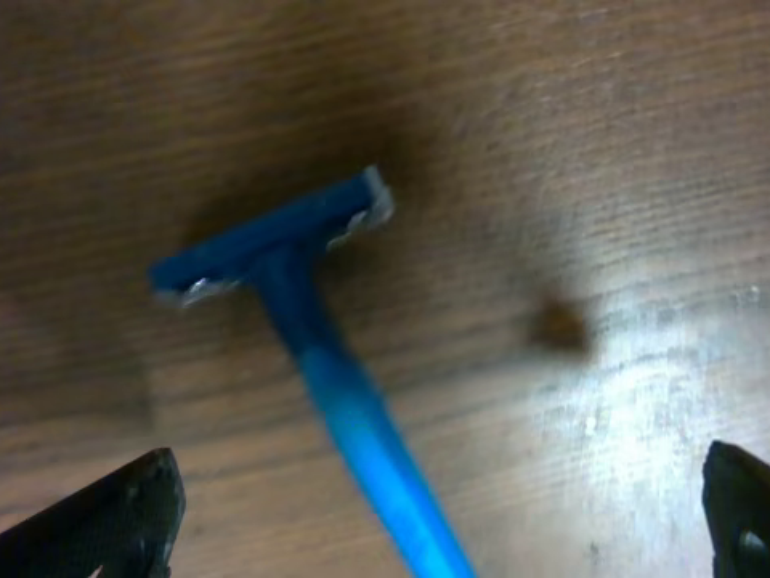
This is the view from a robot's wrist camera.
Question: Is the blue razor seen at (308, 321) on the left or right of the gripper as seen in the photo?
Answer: Left.

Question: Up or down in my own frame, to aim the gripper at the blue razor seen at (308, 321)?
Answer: Up.

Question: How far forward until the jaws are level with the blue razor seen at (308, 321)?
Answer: 0.6 inches.

